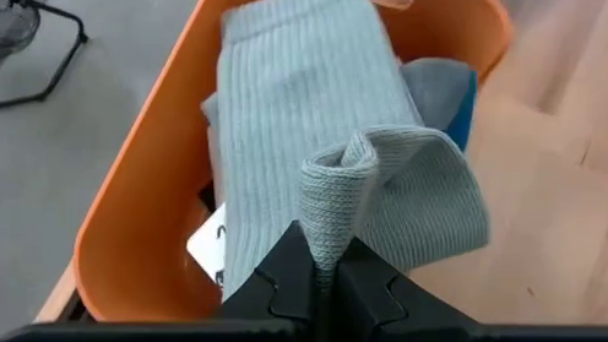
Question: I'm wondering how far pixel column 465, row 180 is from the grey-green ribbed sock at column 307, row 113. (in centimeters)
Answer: Around 7.4 centimeters.

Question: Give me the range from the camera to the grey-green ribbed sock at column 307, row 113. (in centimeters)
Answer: That's 16.6 centimeters.

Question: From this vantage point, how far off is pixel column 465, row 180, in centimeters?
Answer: Maybe 11.2 centimeters.

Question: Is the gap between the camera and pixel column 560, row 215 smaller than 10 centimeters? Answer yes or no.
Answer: No.

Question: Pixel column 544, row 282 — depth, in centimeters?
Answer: 21.5 centimeters.

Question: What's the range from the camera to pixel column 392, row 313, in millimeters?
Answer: Pixel column 392, row 313 sits about 61 millimeters away.

